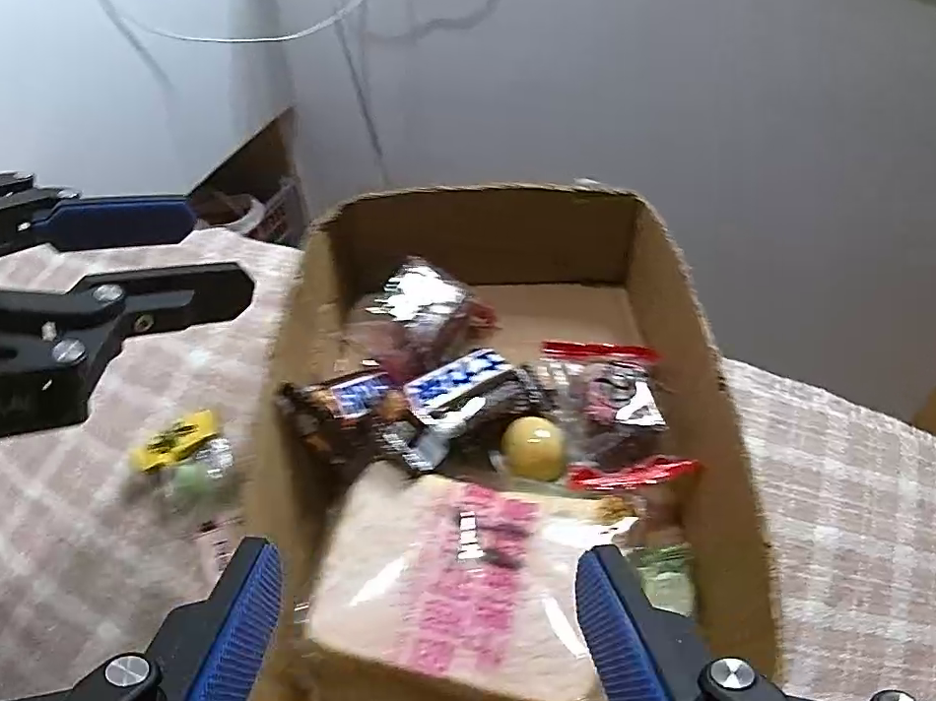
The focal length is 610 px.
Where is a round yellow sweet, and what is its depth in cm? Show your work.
Location: (531, 445)
Opposite edges: (501, 448), (565, 448)
Apparent size = 565 - 501 = 64 px
True size ≈ 2.7 cm
Depth = focal length × true size / apparent size = 610 × 2.7 / 64 = 25.7 cm
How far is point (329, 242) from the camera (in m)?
0.295
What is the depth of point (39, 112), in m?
0.437
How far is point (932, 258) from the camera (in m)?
0.486
